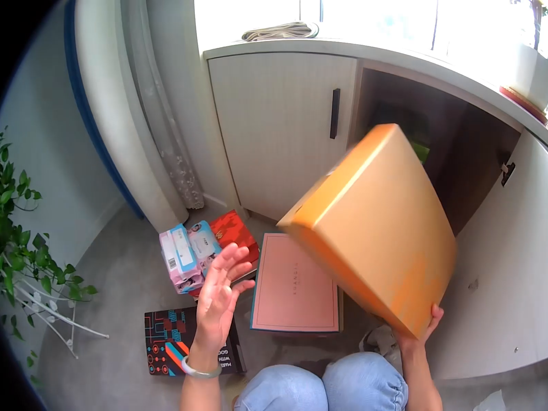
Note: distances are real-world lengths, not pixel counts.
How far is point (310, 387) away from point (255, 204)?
0.643 metres

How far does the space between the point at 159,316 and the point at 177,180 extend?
0.543 m

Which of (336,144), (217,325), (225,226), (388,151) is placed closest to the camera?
(217,325)

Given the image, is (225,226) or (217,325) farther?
(225,226)

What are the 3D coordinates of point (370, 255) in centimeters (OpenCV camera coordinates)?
(12.1, 6.3, 24.1)

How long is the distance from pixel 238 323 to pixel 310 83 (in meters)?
0.746

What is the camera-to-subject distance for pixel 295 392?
212 millimetres

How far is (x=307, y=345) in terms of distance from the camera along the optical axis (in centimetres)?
106.0

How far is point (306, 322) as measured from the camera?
435 millimetres

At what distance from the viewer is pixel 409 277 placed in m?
0.261

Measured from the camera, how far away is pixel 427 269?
276 millimetres

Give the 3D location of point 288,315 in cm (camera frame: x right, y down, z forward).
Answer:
(2.7, 25.9, 45.0)

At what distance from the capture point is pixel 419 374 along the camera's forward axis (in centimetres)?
24.0

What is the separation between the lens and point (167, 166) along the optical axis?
78.4 centimetres

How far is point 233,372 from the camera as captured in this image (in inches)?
18.18

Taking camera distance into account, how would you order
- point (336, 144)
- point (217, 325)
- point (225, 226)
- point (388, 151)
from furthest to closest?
point (225, 226)
point (336, 144)
point (388, 151)
point (217, 325)

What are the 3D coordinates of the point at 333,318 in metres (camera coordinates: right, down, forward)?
(0.132, 0.266, 0.428)

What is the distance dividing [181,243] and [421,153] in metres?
0.805

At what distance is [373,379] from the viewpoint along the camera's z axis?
205 mm

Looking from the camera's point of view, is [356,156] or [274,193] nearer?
[356,156]

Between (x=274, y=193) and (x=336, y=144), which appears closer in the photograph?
(x=336, y=144)

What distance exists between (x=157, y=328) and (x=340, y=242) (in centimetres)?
67.9

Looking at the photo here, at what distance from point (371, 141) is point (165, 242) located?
1.976 feet
